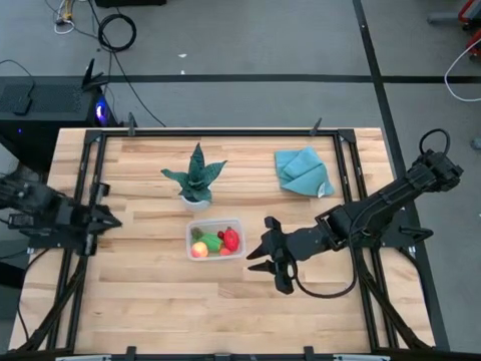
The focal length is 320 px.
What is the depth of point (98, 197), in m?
0.78
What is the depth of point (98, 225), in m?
0.76
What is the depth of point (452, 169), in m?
0.68
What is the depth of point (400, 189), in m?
0.65
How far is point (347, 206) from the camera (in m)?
0.67
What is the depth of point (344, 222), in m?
0.66
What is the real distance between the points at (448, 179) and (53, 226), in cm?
98.4
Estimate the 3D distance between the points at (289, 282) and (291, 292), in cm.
2.2
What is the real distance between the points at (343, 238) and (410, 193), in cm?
16.2
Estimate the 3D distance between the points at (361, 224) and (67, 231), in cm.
76.7
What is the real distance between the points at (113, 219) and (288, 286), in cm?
42.5
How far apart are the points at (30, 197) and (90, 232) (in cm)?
15.7
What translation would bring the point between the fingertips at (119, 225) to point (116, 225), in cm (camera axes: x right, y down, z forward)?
-0.6, -0.1, -0.4
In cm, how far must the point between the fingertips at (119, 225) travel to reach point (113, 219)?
2.1
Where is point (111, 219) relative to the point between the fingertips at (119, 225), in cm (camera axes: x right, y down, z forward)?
-1.9, -1.4, 0.1
